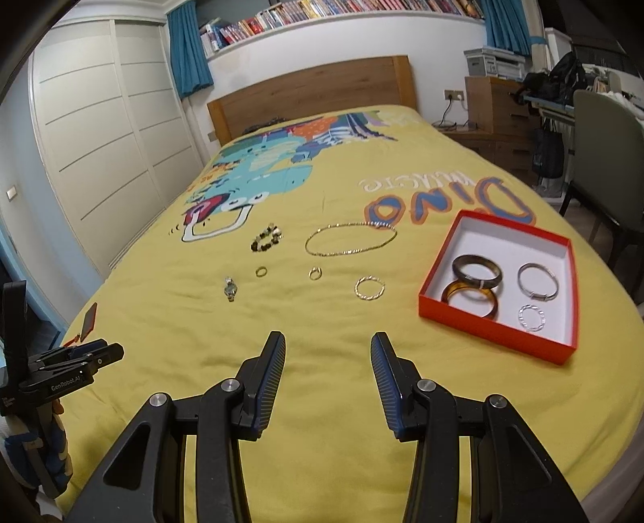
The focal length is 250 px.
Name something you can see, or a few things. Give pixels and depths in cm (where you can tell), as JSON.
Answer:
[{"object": "red box", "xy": [436, 277], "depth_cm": 30.0}, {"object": "long wall bookshelf", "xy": [343, 14]}, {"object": "yellow dinosaur-print bedspread", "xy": [322, 189], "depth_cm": 60.7}, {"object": "wooden-headboard bed", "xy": [314, 87], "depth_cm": 140.6}, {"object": "twisted ring", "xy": [370, 288]}]

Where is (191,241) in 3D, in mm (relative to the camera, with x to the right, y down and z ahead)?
(-363, -88, 587)

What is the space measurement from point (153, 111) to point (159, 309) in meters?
1.736

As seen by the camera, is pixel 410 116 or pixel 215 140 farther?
pixel 215 140

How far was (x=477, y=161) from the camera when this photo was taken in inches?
24.10

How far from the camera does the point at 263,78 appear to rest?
1390 millimetres

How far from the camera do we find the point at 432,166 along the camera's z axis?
2.020 feet

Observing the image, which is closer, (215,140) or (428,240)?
(428,240)

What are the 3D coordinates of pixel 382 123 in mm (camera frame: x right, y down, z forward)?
(295, -820, 1145)

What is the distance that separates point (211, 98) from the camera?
1489 mm

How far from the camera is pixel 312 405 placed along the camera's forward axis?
0.733 feet

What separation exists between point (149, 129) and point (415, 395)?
1974 mm

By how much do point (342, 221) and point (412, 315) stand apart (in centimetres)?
24.8

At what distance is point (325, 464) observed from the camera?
172mm

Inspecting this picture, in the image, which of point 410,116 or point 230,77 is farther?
point 230,77

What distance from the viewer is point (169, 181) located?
1437 mm

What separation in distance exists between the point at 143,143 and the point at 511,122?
2.472 meters

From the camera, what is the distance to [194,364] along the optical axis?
0.985 feet
